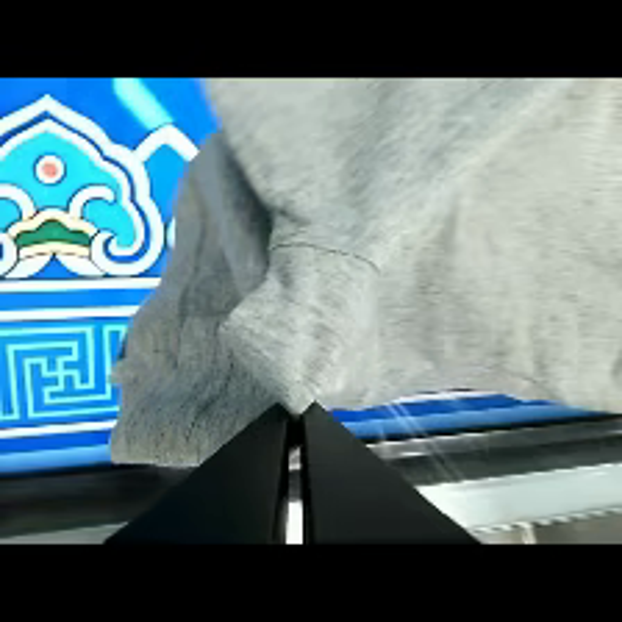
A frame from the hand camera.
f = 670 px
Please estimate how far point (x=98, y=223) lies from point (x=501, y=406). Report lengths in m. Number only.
0.265
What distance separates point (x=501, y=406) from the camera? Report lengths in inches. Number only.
16.5
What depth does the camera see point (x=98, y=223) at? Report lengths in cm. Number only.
31.3
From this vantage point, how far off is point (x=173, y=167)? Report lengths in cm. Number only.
31.1
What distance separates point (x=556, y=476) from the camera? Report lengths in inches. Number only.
17.2
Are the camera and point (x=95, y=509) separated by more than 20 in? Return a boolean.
False
